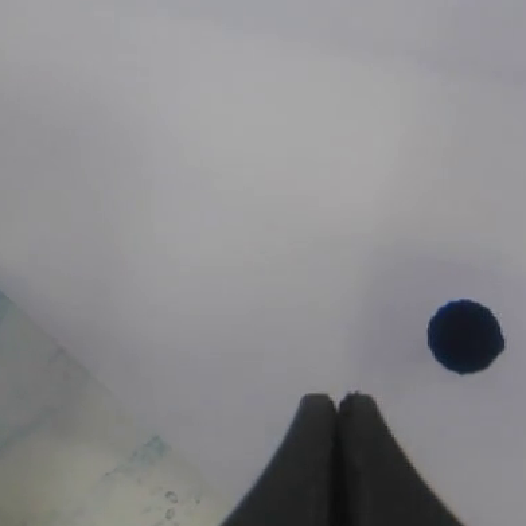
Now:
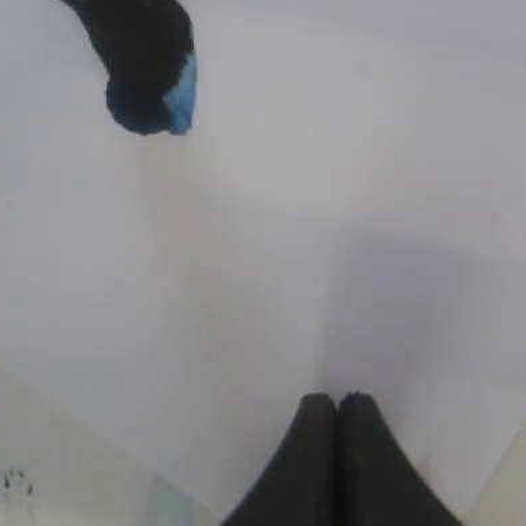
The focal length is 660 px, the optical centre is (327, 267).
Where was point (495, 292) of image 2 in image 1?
out of view
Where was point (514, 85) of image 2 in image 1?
out of view
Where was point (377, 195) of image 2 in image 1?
out of view
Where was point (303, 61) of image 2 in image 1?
out of view
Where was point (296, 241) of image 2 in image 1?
out of view
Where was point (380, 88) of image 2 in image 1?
out of view
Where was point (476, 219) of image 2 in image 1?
out of view
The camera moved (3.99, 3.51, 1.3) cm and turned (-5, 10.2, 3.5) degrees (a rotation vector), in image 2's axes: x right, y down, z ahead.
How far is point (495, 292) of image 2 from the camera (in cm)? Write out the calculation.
Same point in image 1: out of view, so can't triangulate
Estimated depth: about 13.4 cm
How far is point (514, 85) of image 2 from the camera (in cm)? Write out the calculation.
Same point in image 1: out of view, so can't triangulate
Estimated depth: about 13.9 cm
